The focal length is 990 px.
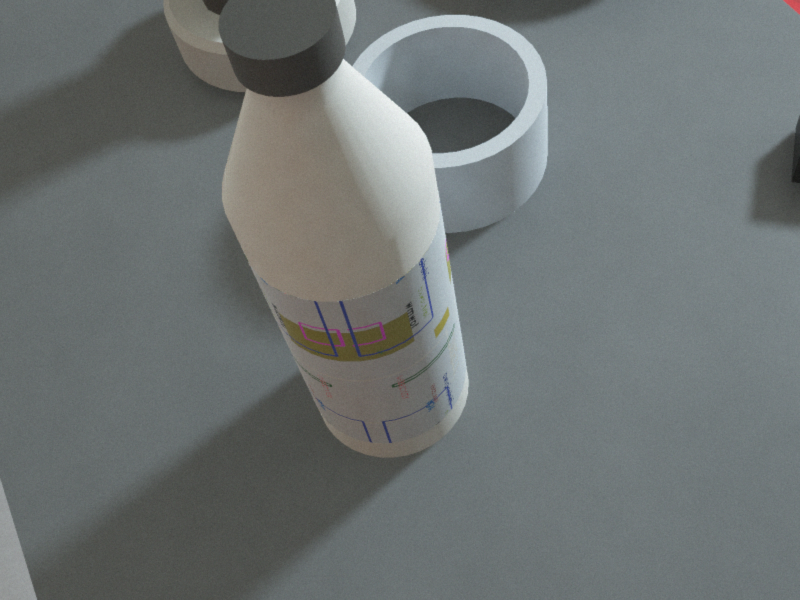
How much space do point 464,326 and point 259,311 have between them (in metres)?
0.094

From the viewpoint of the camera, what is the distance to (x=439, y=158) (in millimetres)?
421

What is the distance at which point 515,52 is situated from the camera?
17.68 inches

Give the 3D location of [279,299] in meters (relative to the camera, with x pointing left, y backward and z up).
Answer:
(0.038, -0.311, 0.000)

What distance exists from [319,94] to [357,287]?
0.064 m

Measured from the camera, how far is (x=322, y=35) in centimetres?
24.0

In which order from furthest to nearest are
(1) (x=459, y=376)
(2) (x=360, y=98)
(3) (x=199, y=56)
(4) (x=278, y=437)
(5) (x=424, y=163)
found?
(3) (x=199, y=56)
(4) (x=278, y=437)
(1) (x=459, y=376)
(5) (x=424, y=163)
(2) (x=360, y=98)

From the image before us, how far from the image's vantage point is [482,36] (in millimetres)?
460

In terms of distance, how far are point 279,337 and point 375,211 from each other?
17.6cm

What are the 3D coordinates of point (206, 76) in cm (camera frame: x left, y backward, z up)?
(10.2, -52.0, 11.8)

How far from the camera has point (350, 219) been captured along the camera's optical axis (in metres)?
0.275

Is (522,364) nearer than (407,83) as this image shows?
Yes

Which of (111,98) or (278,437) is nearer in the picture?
(278,437)

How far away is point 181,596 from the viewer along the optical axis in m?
0.386

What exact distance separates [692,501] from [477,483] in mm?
83

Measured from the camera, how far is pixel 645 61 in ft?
1.633

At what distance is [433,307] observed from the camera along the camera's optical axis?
0.330 metres
